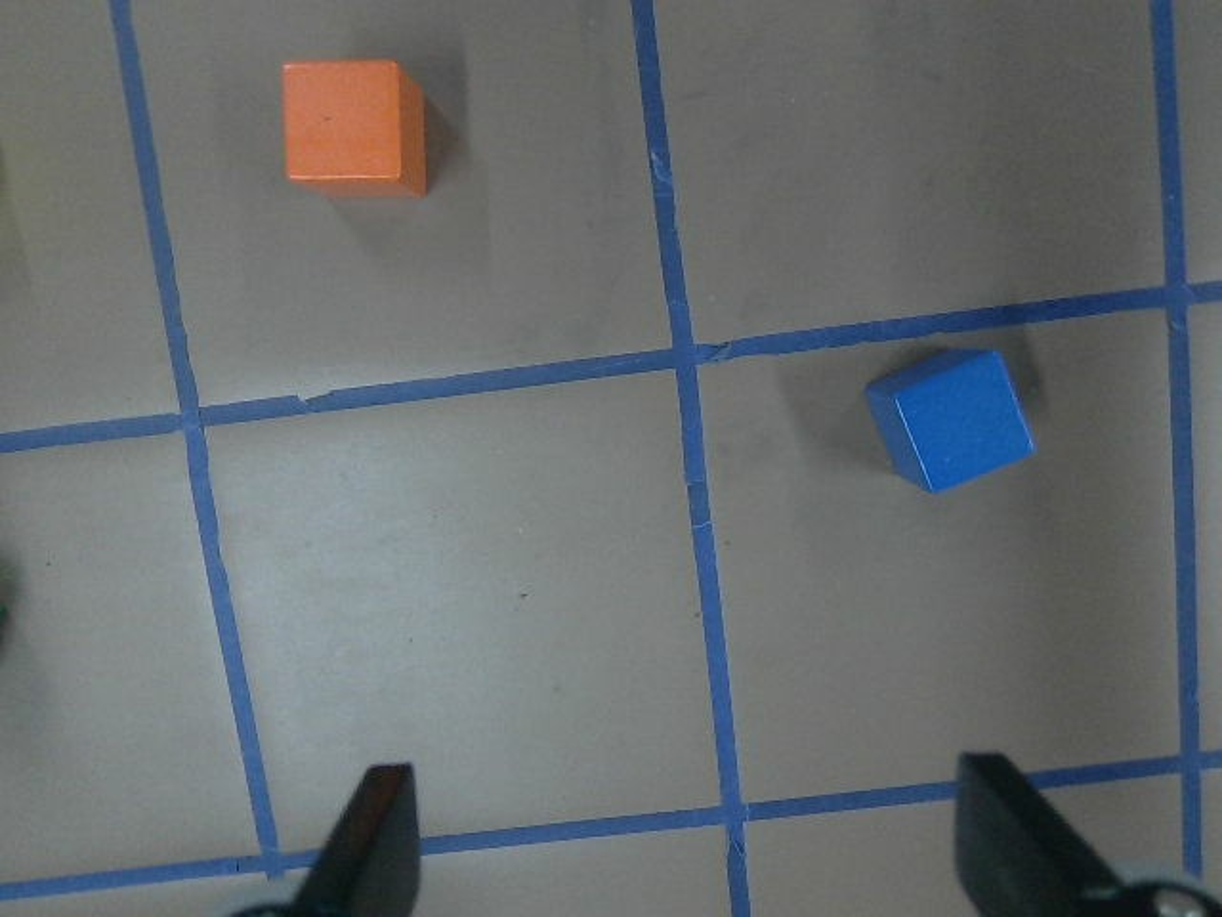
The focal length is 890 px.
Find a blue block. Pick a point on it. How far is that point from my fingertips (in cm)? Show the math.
Where the fingertips would meet: pixel (680, 778), depth ≈ 16.0 cm
Blue block: pixel (948, 415), depth ≈ 38.4 cm
Forward = object depth - fingertip depth = 38.4 - 16.0 = 22.4 cm
Right of the fingertips ≈ 13.2 cm
Down from the fingertips ≈ -7.6 cm
Distance = √(forward² + right² + down²) = √(22.4² + 13.2² + (-7.6)²) = 27.1 cm
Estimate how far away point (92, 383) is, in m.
0.437
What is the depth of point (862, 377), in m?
0.432
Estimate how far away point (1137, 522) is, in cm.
44.0
